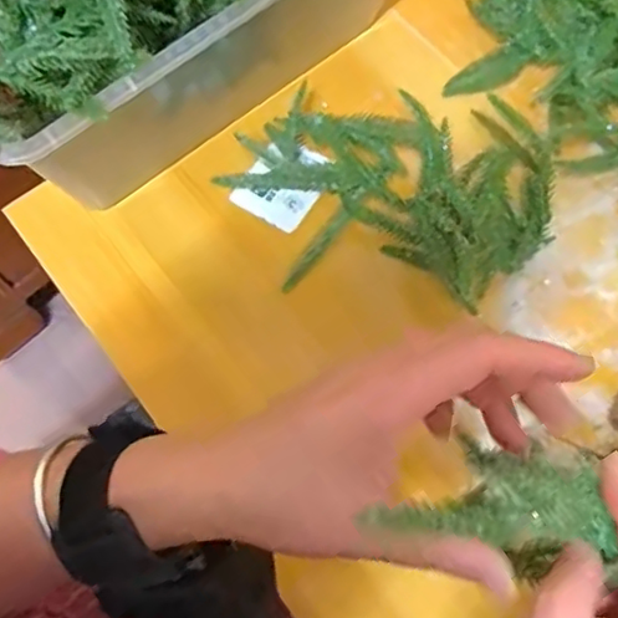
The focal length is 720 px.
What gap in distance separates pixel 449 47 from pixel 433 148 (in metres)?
0.125

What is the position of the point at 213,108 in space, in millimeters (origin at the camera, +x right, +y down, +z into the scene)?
(-62, -129, 467)

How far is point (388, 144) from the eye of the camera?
0.454m

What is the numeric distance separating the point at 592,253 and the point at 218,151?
0.814 ft

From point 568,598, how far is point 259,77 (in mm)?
370

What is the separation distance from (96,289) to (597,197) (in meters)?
0.321

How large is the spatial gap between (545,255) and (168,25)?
0.252 meters

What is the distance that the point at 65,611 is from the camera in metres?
0.425

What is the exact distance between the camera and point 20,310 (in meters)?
0.928

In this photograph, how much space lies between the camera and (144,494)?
25.8 cm

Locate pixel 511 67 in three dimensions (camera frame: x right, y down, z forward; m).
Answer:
(0.137, -0.163, 0.482)

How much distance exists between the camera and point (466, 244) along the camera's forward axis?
38.0 centimetres

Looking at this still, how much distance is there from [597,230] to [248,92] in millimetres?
242

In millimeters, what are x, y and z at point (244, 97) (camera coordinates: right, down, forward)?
(-43, -141, 480)

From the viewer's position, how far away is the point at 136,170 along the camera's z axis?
0.467 meters

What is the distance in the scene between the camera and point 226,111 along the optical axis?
0.478m

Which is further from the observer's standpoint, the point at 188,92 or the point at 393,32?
the point at 393,32

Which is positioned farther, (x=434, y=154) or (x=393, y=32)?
(x=393, y=32)

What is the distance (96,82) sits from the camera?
32.6 centimetres

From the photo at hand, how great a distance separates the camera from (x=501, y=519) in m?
0.244
